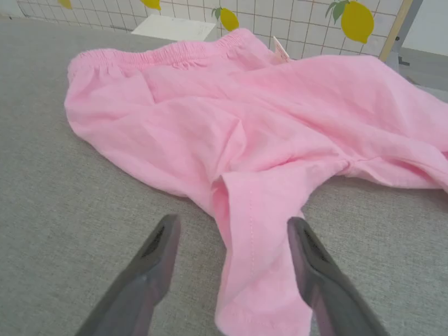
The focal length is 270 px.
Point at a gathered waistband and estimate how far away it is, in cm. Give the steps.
Location: (182, 51)
Endpoints: (69, 66), (256, 39)
Apparent span = √((256 − 69)² + (66 − 39)²) = 189 px
Real span ≈ 18.0 cm
Distance = focal length × real span / apparent span = 270 × 18.0 / 189 = 25.7 cm
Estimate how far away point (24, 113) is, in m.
0.26
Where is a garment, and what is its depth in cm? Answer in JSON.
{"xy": [232, 126], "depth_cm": 18.9}
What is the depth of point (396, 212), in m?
0.19
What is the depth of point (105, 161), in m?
0.22
